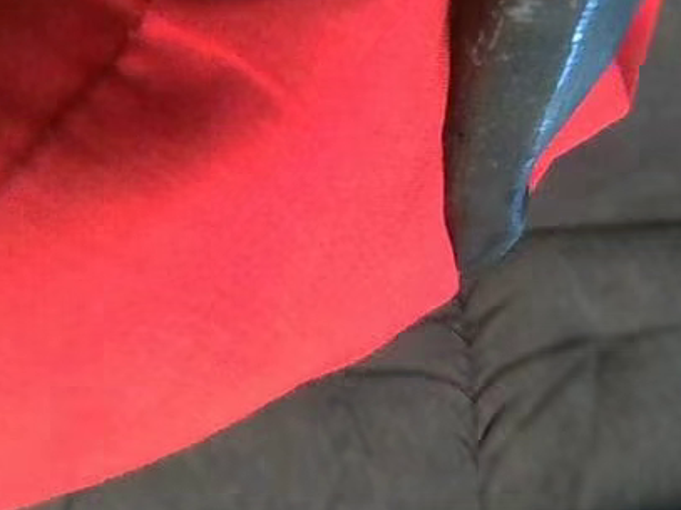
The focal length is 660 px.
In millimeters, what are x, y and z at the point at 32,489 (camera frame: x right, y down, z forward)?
(-35, 27, 74)

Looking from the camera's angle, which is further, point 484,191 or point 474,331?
point 474,331

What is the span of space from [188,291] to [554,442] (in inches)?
27.84

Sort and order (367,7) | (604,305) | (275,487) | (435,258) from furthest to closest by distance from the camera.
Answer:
1. (604,305)
2. (275,487)
3. (435,258)
4. (367,7)

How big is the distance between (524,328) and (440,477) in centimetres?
18.3

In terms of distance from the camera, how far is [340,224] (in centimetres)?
6.6

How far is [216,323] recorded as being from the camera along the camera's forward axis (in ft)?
0.22

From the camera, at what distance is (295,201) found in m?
0.06

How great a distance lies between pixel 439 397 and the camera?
694 millimetres

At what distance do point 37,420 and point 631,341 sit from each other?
29.48 inches

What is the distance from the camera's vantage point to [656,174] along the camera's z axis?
669 millimetres

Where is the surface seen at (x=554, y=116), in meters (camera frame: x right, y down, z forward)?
(0.020, -0.013, 0.063)

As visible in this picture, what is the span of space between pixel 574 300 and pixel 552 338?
0.161 feet

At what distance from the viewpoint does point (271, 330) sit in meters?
0.07

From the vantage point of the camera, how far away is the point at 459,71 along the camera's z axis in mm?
60

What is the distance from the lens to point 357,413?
0.66 metres

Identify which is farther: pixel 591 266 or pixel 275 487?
pixel 591 266

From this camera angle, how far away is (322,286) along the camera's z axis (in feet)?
0.23

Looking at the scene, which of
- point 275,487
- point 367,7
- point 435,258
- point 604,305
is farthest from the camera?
point 604,305

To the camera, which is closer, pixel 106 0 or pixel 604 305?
pixel 106 0

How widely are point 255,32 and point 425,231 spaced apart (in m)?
0.03

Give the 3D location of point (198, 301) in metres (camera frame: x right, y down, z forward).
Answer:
(-0.014, 0.005, 0.065)

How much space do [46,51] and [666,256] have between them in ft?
2.61
